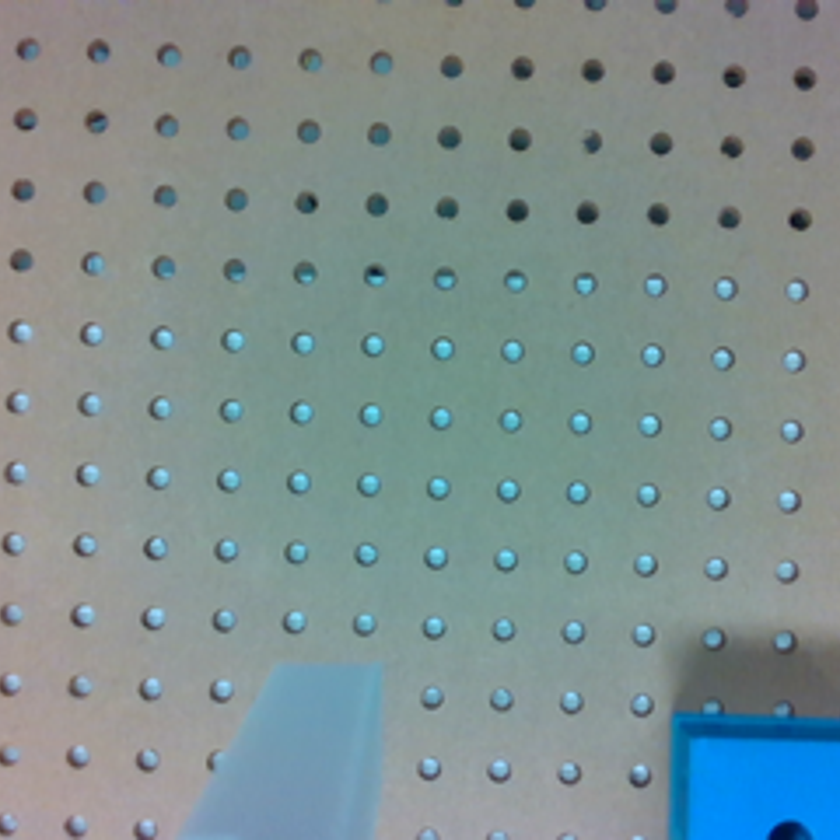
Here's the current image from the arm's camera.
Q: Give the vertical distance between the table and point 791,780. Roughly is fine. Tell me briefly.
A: It's 3 cm up.
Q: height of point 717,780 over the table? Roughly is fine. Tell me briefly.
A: It's 3 cm up.
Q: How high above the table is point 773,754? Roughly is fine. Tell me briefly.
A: Its height is 3 cm.
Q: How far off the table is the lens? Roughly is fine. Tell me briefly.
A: The camera is at 39 cm.
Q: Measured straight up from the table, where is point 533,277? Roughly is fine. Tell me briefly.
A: It's 0 cm up.
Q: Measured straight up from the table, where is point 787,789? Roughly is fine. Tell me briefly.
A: It's 3 cm up.
